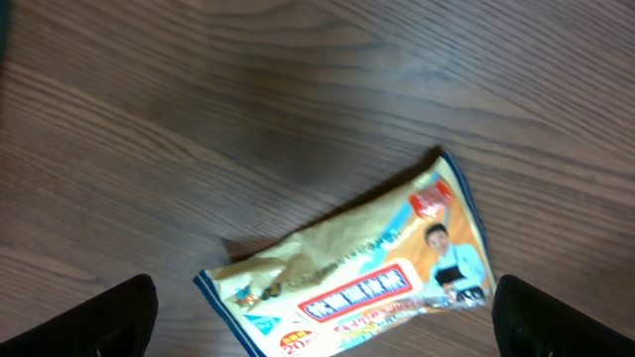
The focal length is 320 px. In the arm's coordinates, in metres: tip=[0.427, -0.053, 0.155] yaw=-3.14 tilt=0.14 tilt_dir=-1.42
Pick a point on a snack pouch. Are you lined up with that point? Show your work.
Snack pouch: at (387, 264)
Spot straight below the gripper: (321, 157)
Gap right in the picture ≈ 0.052 m
Gap up in the picture ≈ -0.077 m
Picture right, in the arm's axes = (cos(yaw), sin(yaw)) = (cos(-3.14), sin(-3.14)) = (-1.000, -0.002)
Picture up, in the arm's axes = (-sin(yaw), cos(yaw)) = (0.002, -1.000)
Move = gap right × picture right + gap up × picture up = 0.052 × (-1.000, -0.002) + (-0.077) × (0.002, -1.000) = (-0.052, 0.077) m
Goal = tip + move = (0.427, -0.053) + (-0.052, 0.077) = (0.375, 0.024) m
Distance to move = √((-0.052)² + 0.077²) = 0.093 m
Lined up (within 0.02 m)? 0.093 ≥ 0.02, so no
